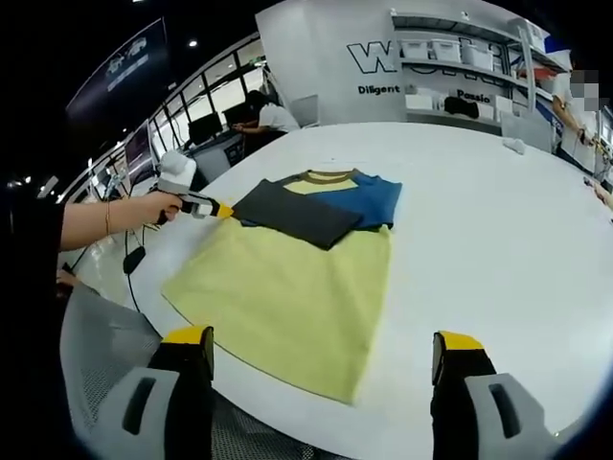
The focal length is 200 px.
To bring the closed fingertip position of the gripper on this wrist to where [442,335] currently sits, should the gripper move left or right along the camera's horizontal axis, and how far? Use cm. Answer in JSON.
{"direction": "right", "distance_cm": 5.4}

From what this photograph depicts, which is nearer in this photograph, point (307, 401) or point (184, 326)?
point (307, 401)

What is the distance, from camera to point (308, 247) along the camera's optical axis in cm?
29.7

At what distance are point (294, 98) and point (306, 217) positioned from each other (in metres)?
2.503

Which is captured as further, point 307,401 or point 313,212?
point 313,212

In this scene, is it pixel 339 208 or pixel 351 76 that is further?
pixel 351 76

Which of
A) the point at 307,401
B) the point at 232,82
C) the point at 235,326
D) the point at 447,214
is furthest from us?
the point at 232,82

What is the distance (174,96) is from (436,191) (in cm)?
589.2

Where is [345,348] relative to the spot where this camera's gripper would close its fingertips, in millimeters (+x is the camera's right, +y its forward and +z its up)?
(15, 51, -52)

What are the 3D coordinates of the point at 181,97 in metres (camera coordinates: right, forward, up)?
(-3.319, 3.098, 3.470)

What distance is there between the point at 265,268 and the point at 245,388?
168 mm

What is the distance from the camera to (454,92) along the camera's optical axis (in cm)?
153.9

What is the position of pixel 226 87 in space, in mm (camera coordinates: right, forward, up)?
(-1805, 2814, 3002)

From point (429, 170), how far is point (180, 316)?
23.21 inches

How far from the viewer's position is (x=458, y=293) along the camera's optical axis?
18.8 cm

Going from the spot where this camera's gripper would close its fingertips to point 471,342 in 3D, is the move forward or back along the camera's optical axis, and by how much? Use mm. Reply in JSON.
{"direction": "back", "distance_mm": 58}

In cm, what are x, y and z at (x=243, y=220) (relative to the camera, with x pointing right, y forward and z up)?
(-15.3, 39.3, 4.0)

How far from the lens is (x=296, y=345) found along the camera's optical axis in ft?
0.623

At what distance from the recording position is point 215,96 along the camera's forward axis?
2.989 metres

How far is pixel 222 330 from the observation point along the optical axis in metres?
0.217

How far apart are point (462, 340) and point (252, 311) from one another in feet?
0.739

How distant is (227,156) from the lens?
1966mm

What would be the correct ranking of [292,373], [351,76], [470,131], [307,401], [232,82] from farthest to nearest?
1. [232,82]
2. [351,76]
3. [470,131]
4. [292,373]
5. [307,401]

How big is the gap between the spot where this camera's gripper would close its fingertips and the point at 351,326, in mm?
79

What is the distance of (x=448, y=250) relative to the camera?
0.236 metres

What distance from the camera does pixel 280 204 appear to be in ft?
1.332

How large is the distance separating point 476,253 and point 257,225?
0.373 meters
